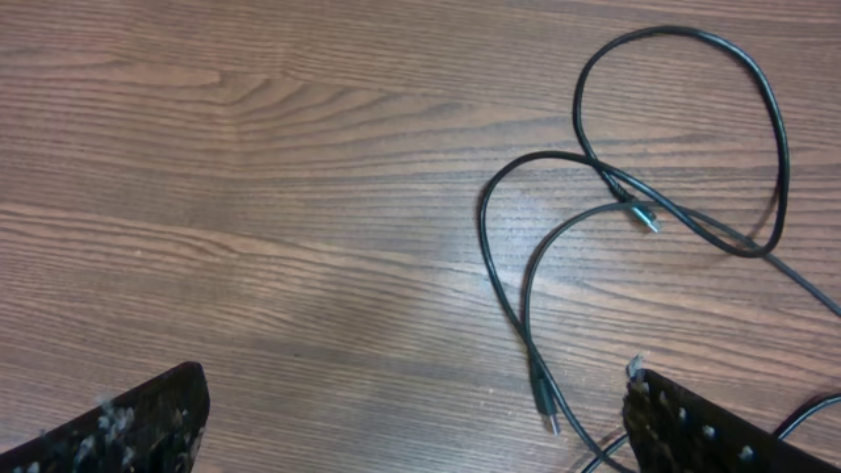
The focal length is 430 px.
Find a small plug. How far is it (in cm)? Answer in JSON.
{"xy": [544, 402], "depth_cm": 29.1}
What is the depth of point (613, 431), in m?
0.290
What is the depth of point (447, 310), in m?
0.302
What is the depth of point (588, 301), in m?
0.301
